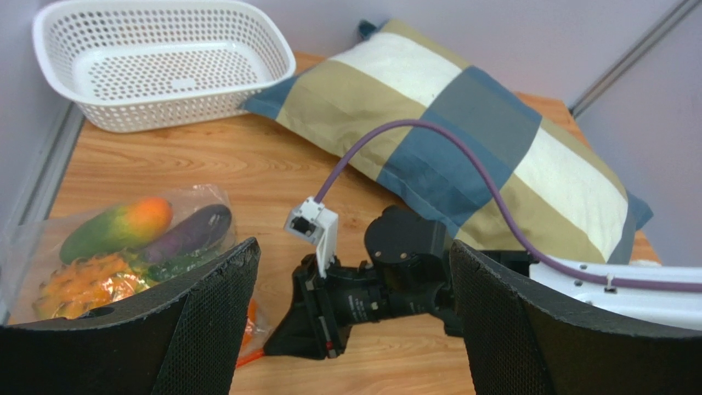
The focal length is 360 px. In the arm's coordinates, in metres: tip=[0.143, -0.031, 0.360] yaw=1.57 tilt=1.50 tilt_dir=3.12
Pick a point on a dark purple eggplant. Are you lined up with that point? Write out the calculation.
Dark purple eggplant: pixel (201, 231)
Spot straight below the gripper: (272, 380)
Offset right in the image ≈ -0.118 m
Offset up in the image ≈ 0.157 m
Image right, in the arm's axes = (cos(yaw), sin(yaw)) = (cos(1.57), sin(1.57)) = (0.001, 1.000)
Image up, in the arm's axes = (-sin(yaw), cos(yaw)) = (-1.000, 0.001)
Move = offset right · image right + offset up · image up = -0.118 · (0.001, 1.000) + 0.157 · (-1.000, 0.001) = (-0.157, -0.118) m
New position = tip + move = (0.143, -0.031) + (-0.157, -0.118) = (-0.014, -0.149) m
Distance to move = √((-0.157)² + (-0.118)²) = 0.196 m
Lined up (within 0.02 m)? 0.196 ≥ 0.02, so no
